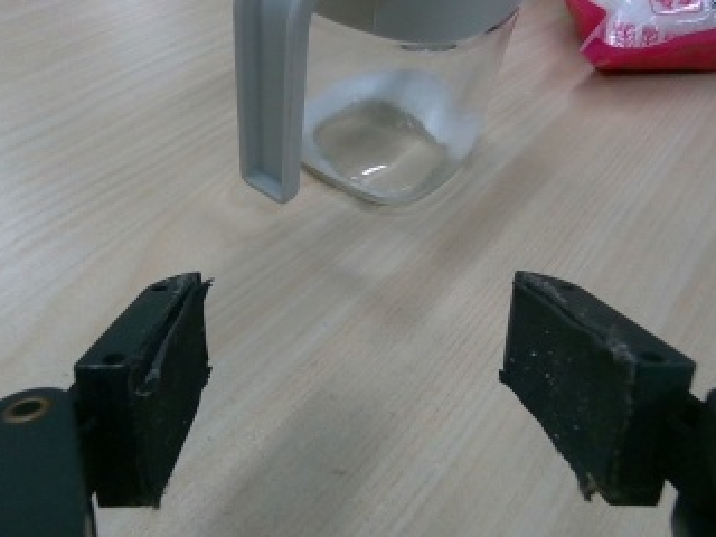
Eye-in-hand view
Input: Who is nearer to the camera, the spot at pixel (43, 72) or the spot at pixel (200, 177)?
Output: It's the spot at pixel (200, 177).
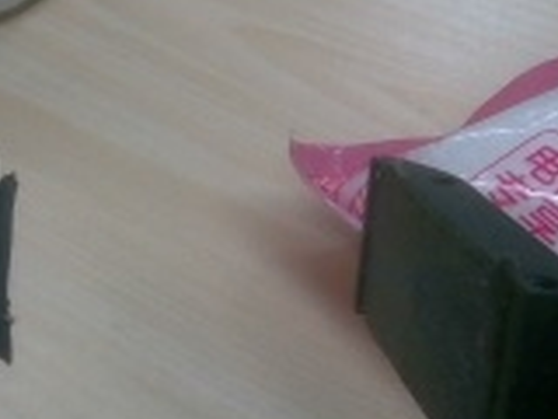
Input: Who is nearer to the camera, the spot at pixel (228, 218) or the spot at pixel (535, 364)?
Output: It's the spot at pixel (535, 364).
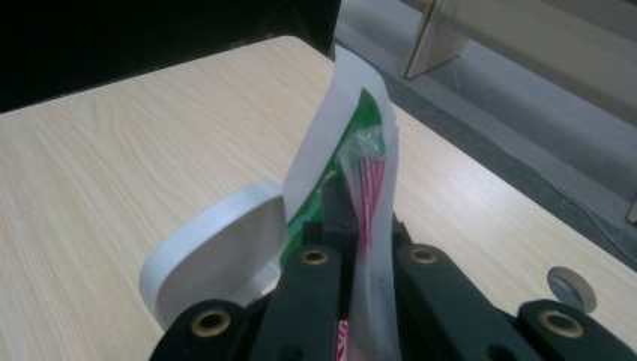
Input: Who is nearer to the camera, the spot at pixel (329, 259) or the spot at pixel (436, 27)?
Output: It's the spot at pixel (329, 259).
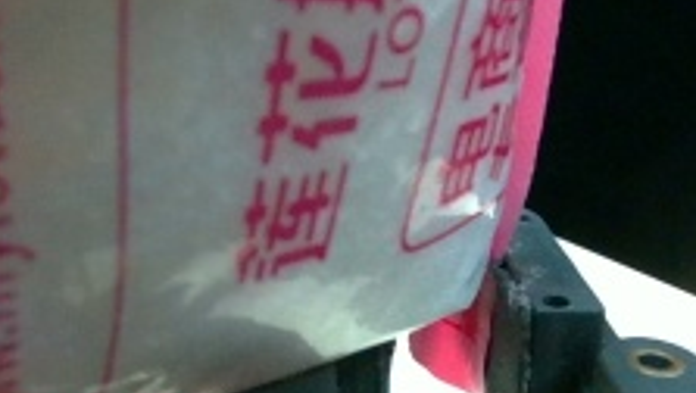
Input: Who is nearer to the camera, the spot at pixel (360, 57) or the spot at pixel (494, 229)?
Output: It's the spot at pixel (360, 57).
